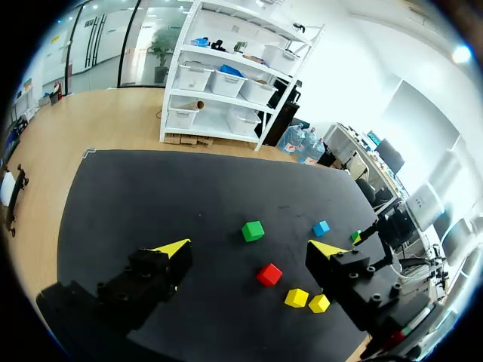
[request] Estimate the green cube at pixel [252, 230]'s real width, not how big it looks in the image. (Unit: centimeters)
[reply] I'd put it at 4.0 cm.
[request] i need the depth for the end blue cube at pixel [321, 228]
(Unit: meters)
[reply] The camera is 0.376 m from the end blue cube at pixel [321, 228].
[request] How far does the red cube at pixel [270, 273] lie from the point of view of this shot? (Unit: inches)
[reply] Estimated at 9.7 in.
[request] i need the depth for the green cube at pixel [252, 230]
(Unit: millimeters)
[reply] Looks like 294 mm.
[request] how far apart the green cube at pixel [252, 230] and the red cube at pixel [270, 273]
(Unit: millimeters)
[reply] ~89 mm
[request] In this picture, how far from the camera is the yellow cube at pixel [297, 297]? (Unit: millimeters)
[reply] Estimated at 226 mm.
